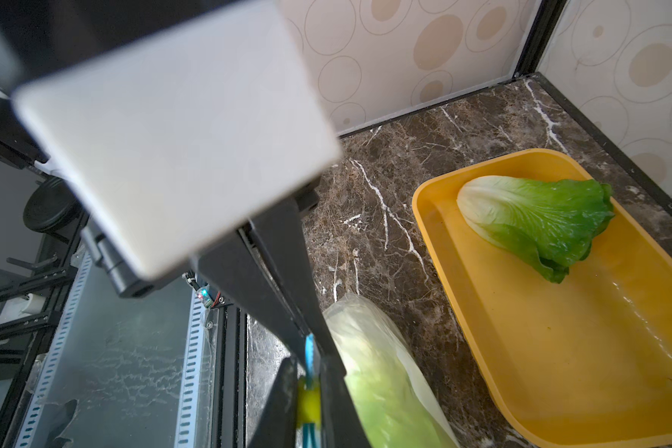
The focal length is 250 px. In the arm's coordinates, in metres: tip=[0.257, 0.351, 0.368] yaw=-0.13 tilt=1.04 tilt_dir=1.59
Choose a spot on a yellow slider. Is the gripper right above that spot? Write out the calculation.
Yellow slider: pixel (308, 403)
Spot straight below the gripper: (309, 369)
Gap right in the image ~ 0.002 m
Gap up in the image ~ -0.010 m
Image right, in the arm's axes = (cos(yaw), sin(yaw)) = (cos(-0.13), sin(-0.13)) = (0.992, -0.130)
Image up, in the arm's axes = (-sin(yaw), cos(yaw)) = (0.130, 0.992)
Move = gap right * image right + gap up * image up = 0.002 * (0.992, -0.130) + (-0.010) * (0.130, 0.992) = (0.001, -0.010) m
Goal = tip + move = (0.257, 0.351) + (0.001, -0.010) = (0.258, 0.341) m
Length of the move = sqrt(0.001**2 + (-0.010)**2) = 0.010 m
Lined up (within 0.02 m)? 0.010 < 0.02, so yes
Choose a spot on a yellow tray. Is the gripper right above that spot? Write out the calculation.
Yellow tray: pixel (535, 373)
Spot straight below the gripper: (309, 369)
Gap right in the image ~ 0.224 m
Gap up in the image ~ 0.016 m
Image right, in the arm's axes = (cos(yaw), sin(yaw)) = (cos(-0.13), sin(-0.13)) = (0.992, -0.130)
Image up, in the arm's axes = (-sin(yaw), cos(yaw)) = (0.130, 0.992)
Move = gap right * image right + gap up * image up = 0.224 * (0.992, -0.130) + 0.016 * (0.130, 0.992) = (0.224, -0.013) m
Goal = tip + move = (0.257, 0.351) + (0.224, -0.013) = (0.481, 0.338) m
Length of the move = sqrt(0.224**2 + (-0.013)**2) = 0.224 m
Lined up (within 0.02 m)? 0.224 >= 0.02, so no
